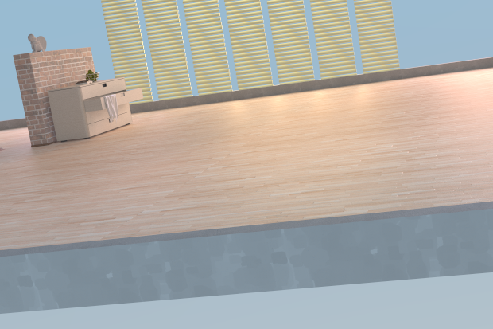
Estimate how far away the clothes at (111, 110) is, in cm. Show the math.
Endpoints: (108, 94), (116, 120)
Real size ~ 31.8 cm
Size in pixels = sqrt((116 - 108)**2 + (120 - 94)**2) = 27 px
Focal length ~ 710 px
Distance from the camera = focal length * real size / size in pixels = 710 * 31.8 / 27 = 836.2 cm
